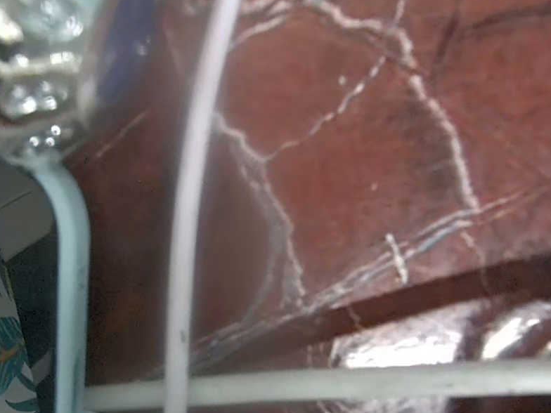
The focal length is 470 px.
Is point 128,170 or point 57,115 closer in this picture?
point 57,115

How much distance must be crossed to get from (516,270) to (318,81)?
0.151ft

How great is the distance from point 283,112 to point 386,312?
38 mm

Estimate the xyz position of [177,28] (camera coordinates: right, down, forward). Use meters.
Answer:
(-0.017, -0.027, 0.079)

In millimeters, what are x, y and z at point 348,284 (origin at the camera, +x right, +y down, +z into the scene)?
(12, 13, 88)

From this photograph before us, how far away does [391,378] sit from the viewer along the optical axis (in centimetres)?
7.8

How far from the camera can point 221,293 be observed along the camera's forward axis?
0.09m

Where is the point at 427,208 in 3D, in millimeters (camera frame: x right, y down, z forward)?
(24, 1, 88)

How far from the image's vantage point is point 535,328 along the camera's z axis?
9.3 cm

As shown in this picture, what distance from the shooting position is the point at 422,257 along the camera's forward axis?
8.9 centimetres

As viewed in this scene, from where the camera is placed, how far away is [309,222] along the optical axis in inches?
3.39

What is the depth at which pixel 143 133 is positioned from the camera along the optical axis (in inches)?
3.17

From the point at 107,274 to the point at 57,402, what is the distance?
23 millimetres

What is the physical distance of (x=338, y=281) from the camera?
0.09 metres

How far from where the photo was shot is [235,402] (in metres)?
0.09

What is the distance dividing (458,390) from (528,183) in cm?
3.4

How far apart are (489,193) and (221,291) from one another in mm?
47

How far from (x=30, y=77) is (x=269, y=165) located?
44 millimetres

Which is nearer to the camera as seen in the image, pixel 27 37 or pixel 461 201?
pixel 27 37

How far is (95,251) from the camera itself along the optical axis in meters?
0.08
